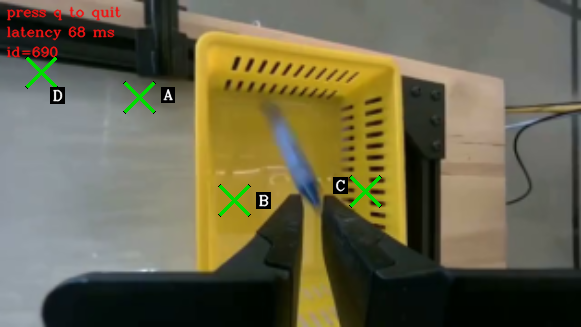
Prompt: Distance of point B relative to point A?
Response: Point B lies at a distance from point A of about 8.5 cm.

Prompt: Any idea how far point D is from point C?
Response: The Euclidean distance from point D to point C measures 20.1 cm.

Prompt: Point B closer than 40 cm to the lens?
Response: Yes

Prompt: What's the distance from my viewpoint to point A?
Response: The distance between the lens and point A is 17.5 cm.

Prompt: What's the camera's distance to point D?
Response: In camera coordinates, point D has a depth of 15.8 cm.

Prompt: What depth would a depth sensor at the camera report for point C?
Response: Measured from the camera, point C is 19.5 cm away.

